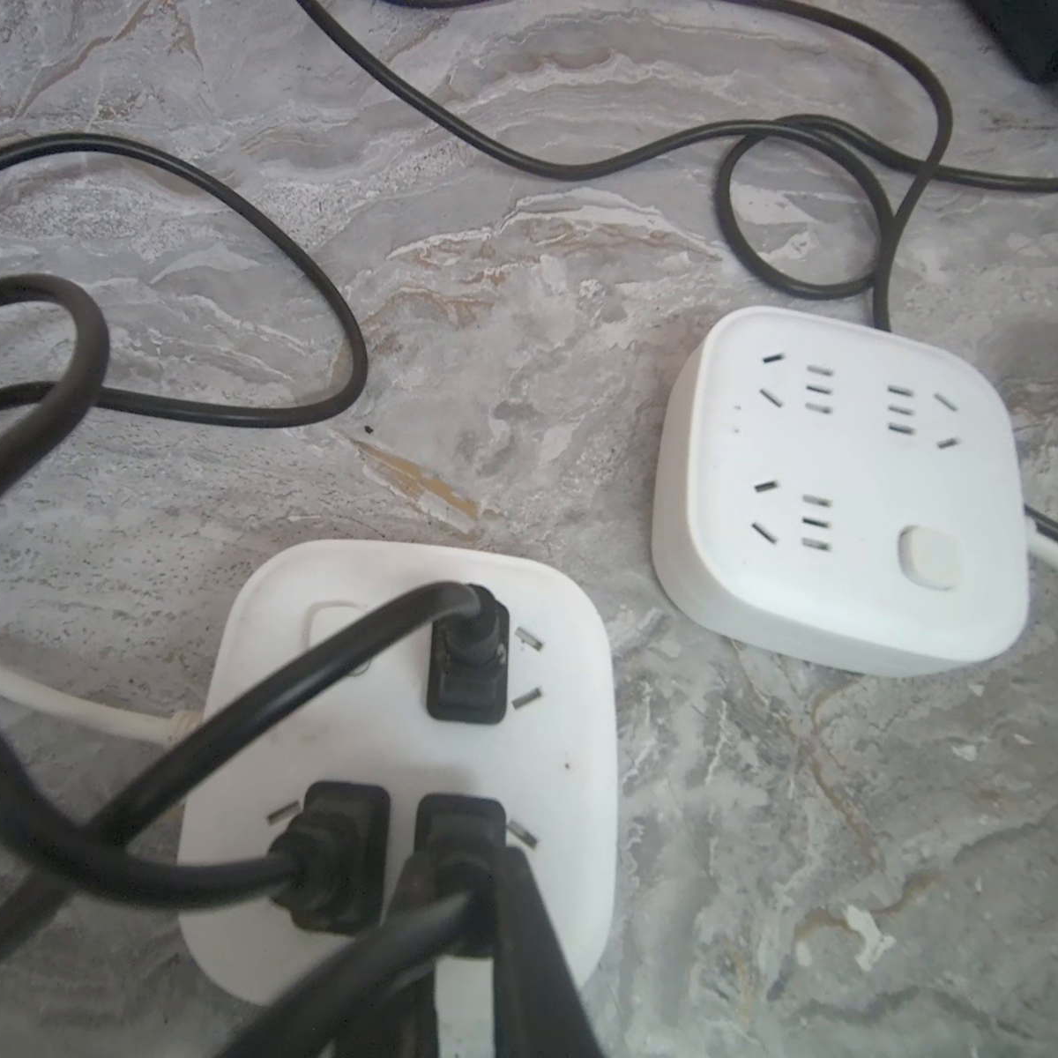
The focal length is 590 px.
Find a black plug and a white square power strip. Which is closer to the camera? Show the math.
Black plug: at (454, 689), depth ≈ 12.9 cm
White square power strip: at (836, 519), depth ≈ 16.0 cm
Depths: 12.9 < 16.0
Closer: black plug
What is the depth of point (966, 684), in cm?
17.8
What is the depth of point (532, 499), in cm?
18.8
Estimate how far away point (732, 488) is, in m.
0.161
